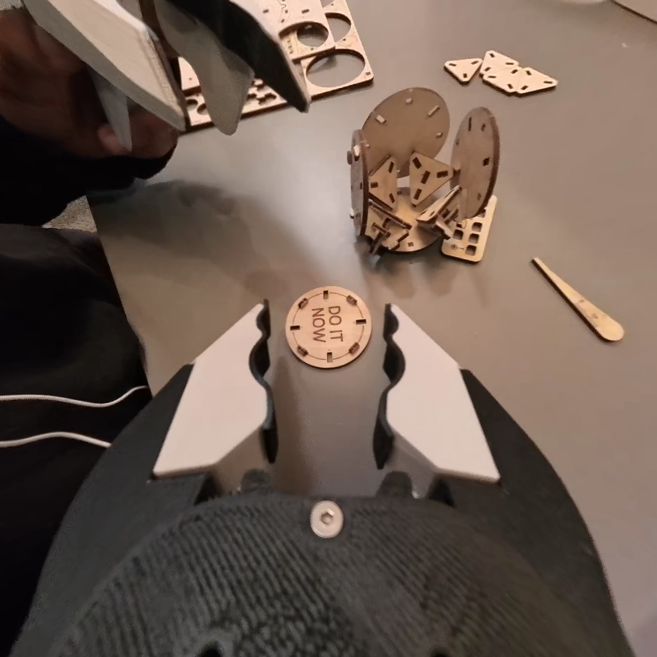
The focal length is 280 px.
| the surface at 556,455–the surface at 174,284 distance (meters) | 0.25 |
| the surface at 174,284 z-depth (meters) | 0.20 |
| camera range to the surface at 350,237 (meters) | 0.19 |
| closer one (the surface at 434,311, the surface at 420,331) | surface at 420,331 |
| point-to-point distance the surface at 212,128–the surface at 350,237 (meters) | 0.17 |
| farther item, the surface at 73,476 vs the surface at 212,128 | surface at 212,128 |
